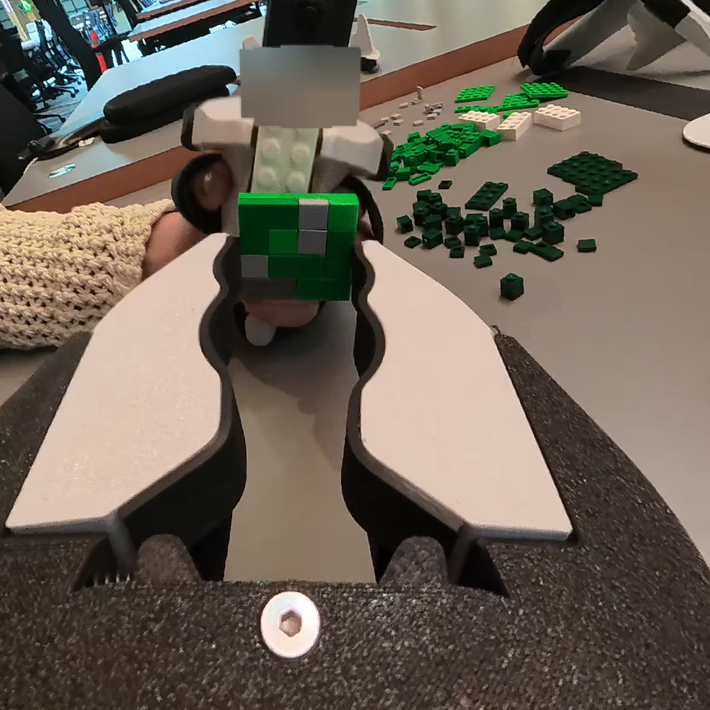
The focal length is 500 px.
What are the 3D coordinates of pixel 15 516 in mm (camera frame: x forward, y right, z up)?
(62, -43, -20)

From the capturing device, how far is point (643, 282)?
0.251 m

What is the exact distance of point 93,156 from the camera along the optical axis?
1.833 ft

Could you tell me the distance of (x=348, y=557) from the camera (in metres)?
0.183

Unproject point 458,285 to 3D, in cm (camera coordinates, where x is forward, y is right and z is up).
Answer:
(27.7, 5.4, 4.1)

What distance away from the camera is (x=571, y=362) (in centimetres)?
22.5

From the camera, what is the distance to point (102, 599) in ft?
0.172

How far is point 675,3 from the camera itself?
15.05 inches

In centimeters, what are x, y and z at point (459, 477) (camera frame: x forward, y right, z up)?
(7.3, 1.3, -1.6)

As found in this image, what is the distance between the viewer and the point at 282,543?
0.190 m

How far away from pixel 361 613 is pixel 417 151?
0.392 meters

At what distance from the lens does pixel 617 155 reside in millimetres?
342

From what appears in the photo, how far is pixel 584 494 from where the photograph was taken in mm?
74

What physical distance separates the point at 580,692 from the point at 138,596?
0.141ft

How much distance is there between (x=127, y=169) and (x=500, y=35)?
0.447 meters
